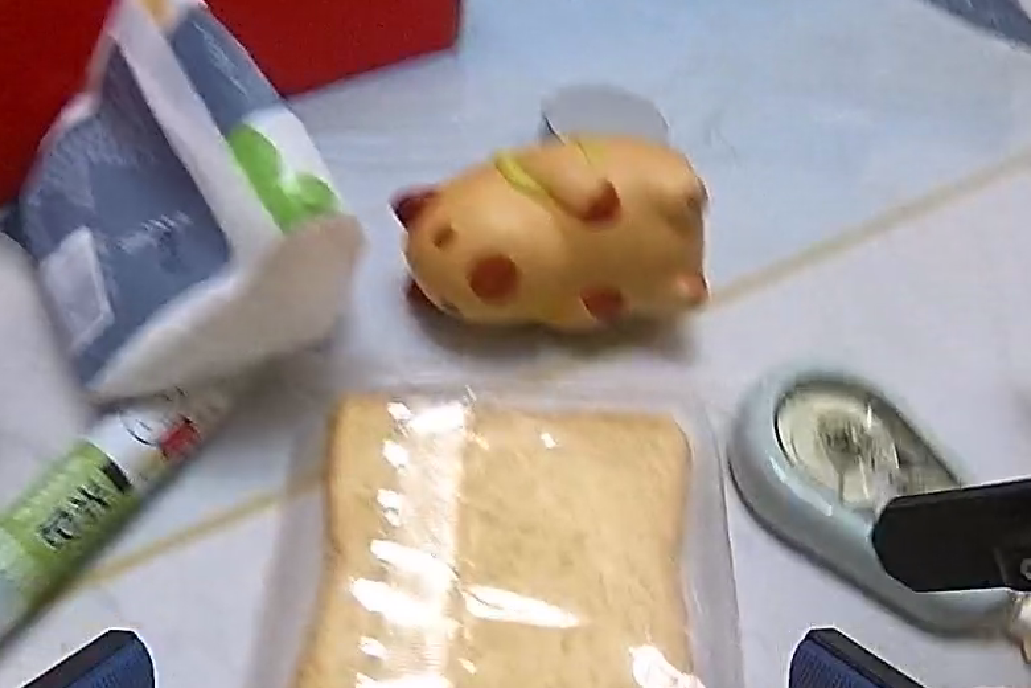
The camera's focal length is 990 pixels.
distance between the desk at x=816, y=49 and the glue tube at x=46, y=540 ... 343mm.
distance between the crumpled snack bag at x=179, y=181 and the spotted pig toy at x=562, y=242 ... 91mm.
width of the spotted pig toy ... 47mm.
